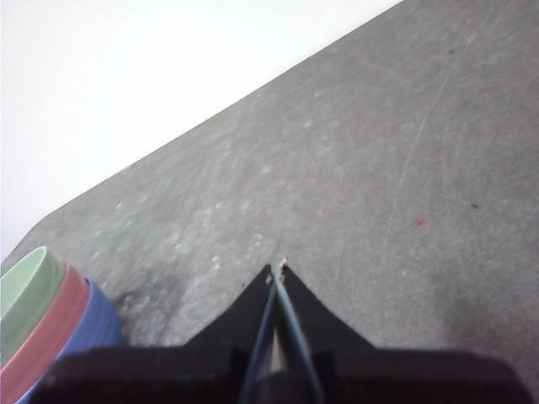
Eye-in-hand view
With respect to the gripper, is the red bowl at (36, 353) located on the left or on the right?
Left, judging by the image.

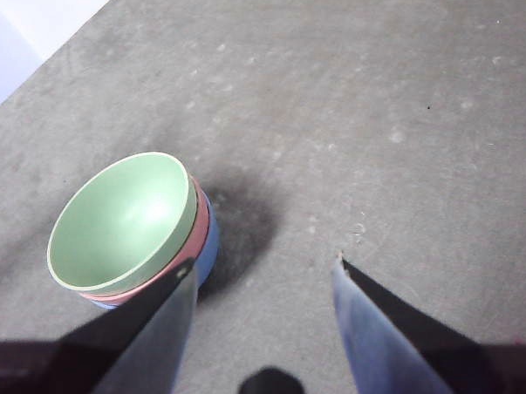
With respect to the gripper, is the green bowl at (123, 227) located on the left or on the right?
Left, judging by the image.

